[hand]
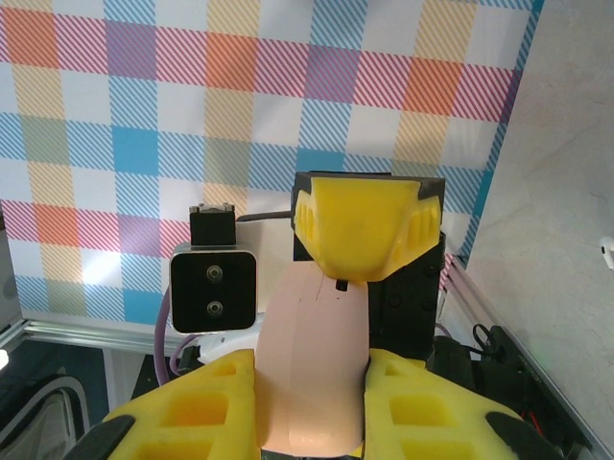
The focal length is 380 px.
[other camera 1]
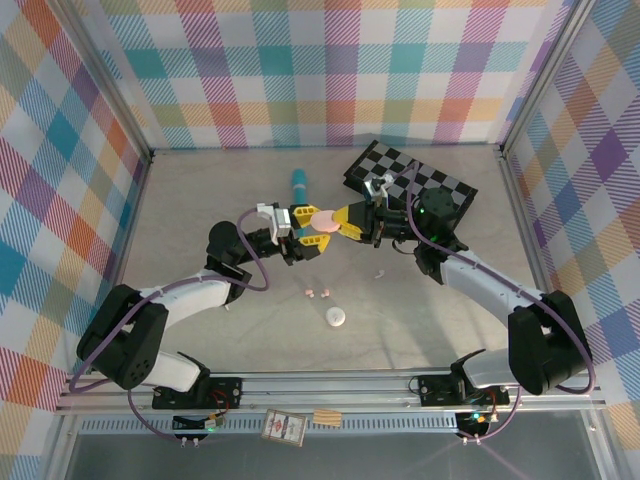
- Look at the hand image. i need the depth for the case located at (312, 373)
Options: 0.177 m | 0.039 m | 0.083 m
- 0.083 m
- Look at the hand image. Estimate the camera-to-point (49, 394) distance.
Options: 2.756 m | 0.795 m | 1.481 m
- 2.756 m
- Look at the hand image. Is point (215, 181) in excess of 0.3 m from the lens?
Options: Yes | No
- Yes
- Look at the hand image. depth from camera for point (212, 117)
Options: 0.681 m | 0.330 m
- 0.681 m
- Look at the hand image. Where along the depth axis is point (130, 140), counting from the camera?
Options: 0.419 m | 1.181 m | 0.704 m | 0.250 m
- 0.704 m
